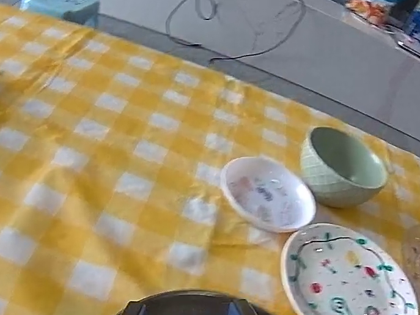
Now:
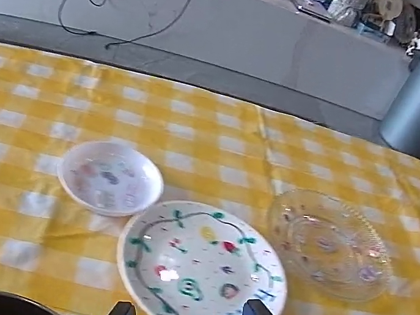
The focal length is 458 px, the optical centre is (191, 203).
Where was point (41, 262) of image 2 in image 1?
[207, 267]
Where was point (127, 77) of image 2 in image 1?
[267, 97]
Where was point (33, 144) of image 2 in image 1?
[189, 151]
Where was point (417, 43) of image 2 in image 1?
out of view
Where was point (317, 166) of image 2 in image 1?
out of view
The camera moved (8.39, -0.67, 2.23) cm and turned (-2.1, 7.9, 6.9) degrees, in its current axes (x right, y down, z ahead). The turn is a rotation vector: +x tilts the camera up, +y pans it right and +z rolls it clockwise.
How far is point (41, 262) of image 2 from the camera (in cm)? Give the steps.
Same point in image 1: (207, 267)
Lens distortion: too large to triangulate
Depth by eye ≈ 33.7 cm
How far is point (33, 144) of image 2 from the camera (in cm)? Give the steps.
Same point in image 1: (189, 151)
Lens distortion: too large to triangulate
Depth by eye ≈ 42.8 cm
